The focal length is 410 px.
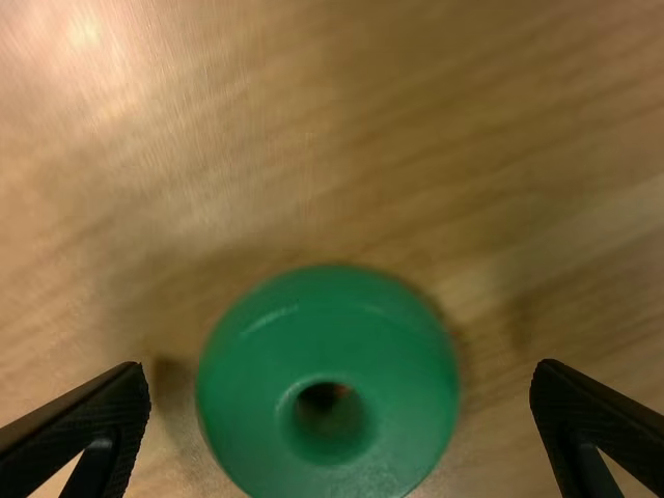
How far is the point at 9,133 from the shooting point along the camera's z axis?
0.289 ft

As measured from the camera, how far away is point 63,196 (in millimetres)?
91

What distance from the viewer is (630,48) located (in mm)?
89

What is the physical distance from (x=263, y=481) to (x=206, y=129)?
0.078 m

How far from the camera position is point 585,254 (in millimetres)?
98

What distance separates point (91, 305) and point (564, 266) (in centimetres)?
11.5

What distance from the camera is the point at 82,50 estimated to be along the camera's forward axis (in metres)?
0.085

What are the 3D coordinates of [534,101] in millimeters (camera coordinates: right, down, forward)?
(45, -33, 90)

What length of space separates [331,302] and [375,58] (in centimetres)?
5.3

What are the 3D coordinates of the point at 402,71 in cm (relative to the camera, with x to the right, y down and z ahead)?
(1.4, -3.8, 8.8)

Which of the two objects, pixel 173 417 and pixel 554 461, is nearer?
pixel 554 461

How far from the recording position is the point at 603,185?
0.312ft

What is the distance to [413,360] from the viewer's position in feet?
0.267

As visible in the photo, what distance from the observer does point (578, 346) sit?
4.08 inches

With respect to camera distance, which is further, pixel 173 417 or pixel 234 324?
pixel 173 417

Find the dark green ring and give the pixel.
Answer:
(416, 394)

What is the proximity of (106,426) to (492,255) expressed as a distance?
0.087 metres
